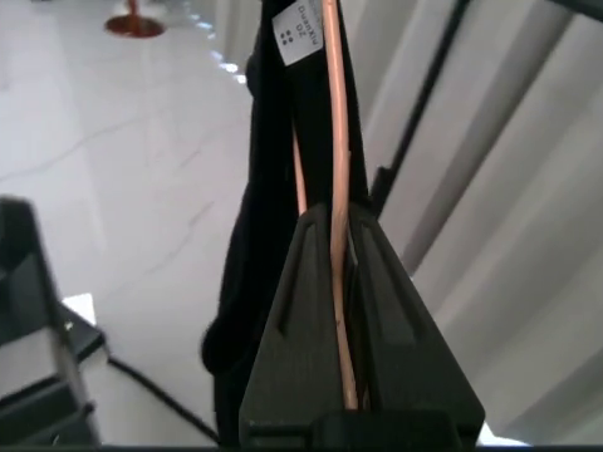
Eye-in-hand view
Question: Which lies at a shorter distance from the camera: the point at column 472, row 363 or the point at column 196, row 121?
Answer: the point at column 472, row 363

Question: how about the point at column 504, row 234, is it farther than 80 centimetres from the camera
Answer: yes

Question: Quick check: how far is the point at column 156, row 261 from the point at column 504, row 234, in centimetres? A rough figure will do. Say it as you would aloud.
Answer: one hundred twelve centimetres

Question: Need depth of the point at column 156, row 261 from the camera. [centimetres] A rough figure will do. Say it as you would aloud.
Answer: one hundred forty-three centimetres

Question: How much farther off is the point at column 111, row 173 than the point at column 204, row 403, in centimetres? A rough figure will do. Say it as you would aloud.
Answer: fifty-nine centimetres

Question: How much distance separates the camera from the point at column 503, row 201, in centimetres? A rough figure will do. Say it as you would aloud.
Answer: one hundred ten centimetres

